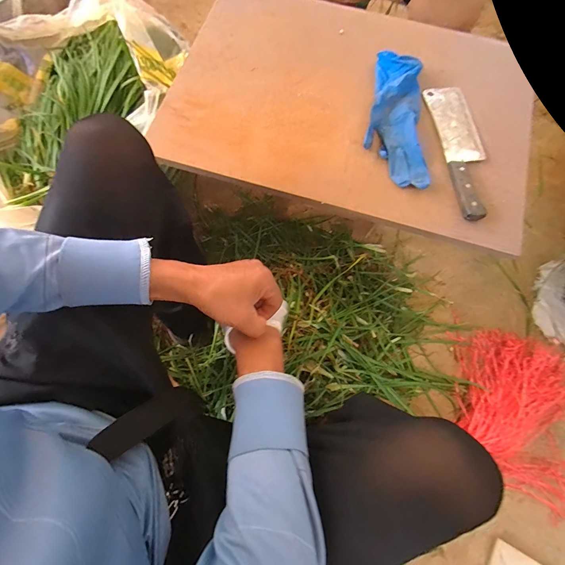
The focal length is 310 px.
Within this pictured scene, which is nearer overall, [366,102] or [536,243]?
[366,102]

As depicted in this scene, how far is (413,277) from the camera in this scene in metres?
0.75

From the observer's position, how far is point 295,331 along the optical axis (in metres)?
0.57

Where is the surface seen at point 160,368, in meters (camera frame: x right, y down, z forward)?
(-0.147, 0.104, 0.370)

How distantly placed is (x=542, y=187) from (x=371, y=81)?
24.56 inches

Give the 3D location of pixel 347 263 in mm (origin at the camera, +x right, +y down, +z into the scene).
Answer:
(150, -43, 709)

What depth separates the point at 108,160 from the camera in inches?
13.25

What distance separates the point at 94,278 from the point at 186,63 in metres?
0.47

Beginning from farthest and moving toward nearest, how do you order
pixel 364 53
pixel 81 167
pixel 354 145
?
pixel 364 53 > pixel 354 145 > pixel 81 167

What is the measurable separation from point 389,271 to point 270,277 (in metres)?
0.49

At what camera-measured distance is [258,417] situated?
0.922ft

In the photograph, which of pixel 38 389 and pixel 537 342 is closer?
pixel 38 389

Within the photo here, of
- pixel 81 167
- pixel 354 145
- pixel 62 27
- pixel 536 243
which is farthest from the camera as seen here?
pixel 536 243

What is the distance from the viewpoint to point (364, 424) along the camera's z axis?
0.977ft

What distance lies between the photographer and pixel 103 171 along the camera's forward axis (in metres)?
0.34

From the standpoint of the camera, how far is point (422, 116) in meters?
0.50

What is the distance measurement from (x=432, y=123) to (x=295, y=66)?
25.7 cm

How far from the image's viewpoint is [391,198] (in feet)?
1.54

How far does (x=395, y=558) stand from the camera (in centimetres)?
25.0

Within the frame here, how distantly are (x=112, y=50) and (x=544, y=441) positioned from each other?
1194 millimetres

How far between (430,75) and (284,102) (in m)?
0.26

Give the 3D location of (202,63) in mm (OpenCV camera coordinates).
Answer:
(-140, -385, 539)
